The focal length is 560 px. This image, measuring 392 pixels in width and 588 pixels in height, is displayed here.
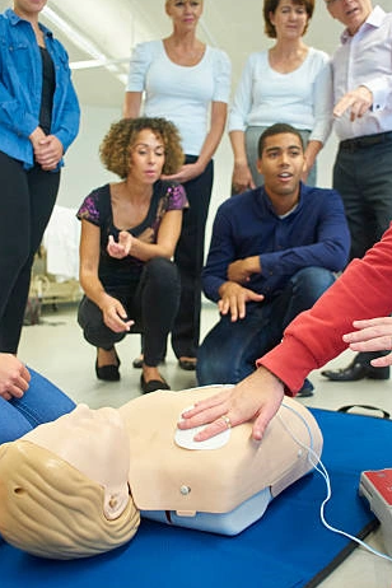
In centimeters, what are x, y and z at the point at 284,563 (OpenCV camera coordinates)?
(13, 40, 87)

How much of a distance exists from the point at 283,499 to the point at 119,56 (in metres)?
5.46

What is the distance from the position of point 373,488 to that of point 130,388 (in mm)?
1269

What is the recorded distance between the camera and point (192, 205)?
236 cm

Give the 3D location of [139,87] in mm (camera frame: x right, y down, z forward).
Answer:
(-247, -903, 2429)

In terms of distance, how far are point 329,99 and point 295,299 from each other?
0.97 meters

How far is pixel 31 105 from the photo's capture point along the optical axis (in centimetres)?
189

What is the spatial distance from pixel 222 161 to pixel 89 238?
5749 mm

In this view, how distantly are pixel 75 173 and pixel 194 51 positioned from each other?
15.6ft

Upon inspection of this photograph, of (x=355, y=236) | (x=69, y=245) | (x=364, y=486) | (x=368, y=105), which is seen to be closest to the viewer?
(x=364, y=486)

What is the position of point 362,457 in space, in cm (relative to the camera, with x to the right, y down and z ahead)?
(37, 37, 128)

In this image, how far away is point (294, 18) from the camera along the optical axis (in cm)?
228

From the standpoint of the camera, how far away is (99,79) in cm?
627

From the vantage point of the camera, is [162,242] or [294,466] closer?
[294,466]

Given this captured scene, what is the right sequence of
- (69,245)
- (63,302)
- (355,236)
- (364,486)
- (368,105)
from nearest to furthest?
1. (364,486)
2. (368,105)
3. (355,236)
4. (69,245)
5. (63,302)

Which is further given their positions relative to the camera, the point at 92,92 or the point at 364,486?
the point at 92,92

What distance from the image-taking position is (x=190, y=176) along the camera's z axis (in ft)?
7.54

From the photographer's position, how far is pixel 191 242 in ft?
7.78

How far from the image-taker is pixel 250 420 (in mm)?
965

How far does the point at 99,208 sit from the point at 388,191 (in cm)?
107

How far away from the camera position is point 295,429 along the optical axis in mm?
1093

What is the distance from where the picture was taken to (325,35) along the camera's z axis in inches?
196

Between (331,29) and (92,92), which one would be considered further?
(92,92)
